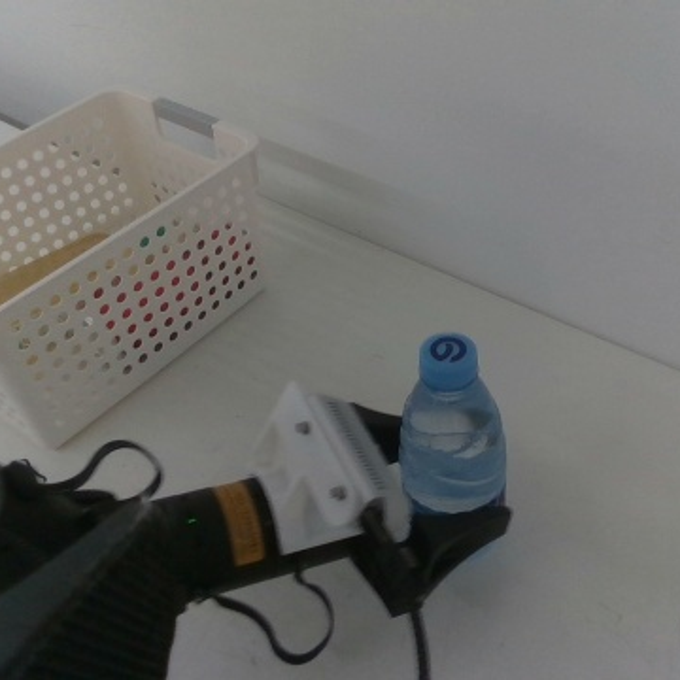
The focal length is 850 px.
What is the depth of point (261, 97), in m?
0.761
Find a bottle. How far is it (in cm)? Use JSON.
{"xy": [454, 444], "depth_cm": 46.3}
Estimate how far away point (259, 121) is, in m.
0.784
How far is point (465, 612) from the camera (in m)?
0.512
